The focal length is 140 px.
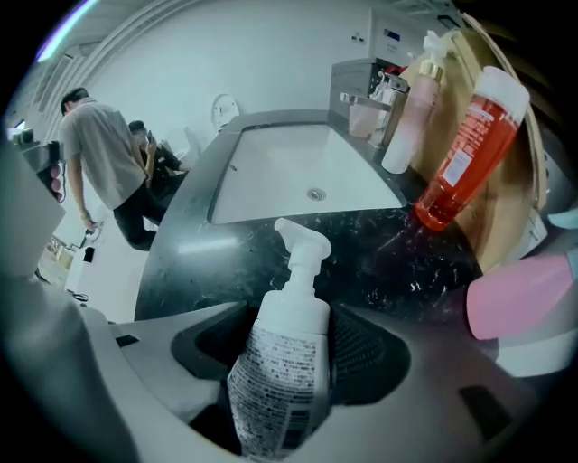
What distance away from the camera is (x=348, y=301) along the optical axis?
0.108 m

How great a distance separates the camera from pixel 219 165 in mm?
243

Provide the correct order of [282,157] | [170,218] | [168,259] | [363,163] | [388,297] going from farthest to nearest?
1. [282,157]
2. [363,163]
3. [170,218]
4. [168,259]
5. [388,297]

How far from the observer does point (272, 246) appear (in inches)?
5.54

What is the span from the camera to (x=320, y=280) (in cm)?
11.9

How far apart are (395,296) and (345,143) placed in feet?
1.300

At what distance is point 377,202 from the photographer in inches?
8.69

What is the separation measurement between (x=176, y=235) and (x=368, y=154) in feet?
1.360

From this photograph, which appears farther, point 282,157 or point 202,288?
point 282,157

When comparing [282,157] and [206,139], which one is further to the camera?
[206,139]

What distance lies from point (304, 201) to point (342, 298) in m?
0.199

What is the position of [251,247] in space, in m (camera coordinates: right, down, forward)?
(-0.041, 0.014, 0.141)

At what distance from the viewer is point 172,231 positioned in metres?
0.155

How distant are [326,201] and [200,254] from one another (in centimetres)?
23.7

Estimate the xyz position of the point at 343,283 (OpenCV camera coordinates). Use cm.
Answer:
(4.9, 4.6, 11.7)

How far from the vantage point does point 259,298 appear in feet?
0.368

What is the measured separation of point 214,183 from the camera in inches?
8.27
